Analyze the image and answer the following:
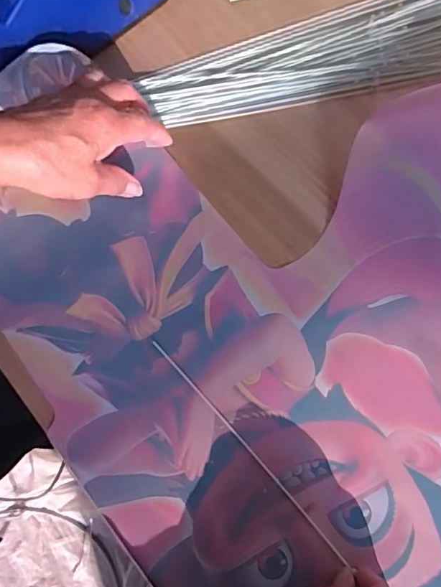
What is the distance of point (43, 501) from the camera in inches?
31.17

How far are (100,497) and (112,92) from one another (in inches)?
11.74

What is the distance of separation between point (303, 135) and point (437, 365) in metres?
0.242

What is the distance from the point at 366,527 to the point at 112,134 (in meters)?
0.329

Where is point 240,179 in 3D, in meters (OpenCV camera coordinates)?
(0.022, -0.091, 0.426)

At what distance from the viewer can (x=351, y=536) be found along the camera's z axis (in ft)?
0.950

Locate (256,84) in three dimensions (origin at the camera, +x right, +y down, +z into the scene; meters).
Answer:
(0.040, -0.185, 0.472)

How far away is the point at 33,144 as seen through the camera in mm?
328

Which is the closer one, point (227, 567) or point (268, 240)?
point (227, 567)

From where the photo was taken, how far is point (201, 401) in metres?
0.340

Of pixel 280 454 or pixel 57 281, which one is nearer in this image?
pixel 280 454

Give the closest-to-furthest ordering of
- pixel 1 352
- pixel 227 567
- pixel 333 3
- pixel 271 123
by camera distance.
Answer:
pixel 227 567 → pixel 1 352 → pixel 271 123 → pixel 333 3

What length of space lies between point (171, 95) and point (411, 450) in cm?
37.5

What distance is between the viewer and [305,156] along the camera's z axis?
0.438 m

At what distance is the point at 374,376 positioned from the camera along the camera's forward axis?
13.35 inches

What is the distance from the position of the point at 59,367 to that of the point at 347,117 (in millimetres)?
338

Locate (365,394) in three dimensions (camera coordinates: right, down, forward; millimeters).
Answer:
(112, 80, 333)

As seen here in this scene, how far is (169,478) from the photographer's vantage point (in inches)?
12.41

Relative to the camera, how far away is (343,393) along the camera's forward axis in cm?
33.4

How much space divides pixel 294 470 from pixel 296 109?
33.0 centimetres

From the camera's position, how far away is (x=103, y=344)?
1.198ft

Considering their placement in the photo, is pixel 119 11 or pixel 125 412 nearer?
pixel 125 412

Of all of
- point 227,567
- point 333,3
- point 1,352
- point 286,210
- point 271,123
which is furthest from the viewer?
point 333,3
